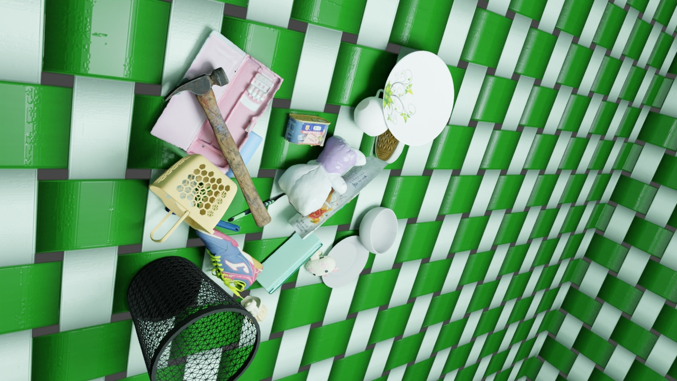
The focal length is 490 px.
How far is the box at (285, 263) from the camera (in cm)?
125.3
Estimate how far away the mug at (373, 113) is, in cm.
119.5
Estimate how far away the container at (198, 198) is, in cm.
90.8
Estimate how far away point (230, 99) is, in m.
0.929
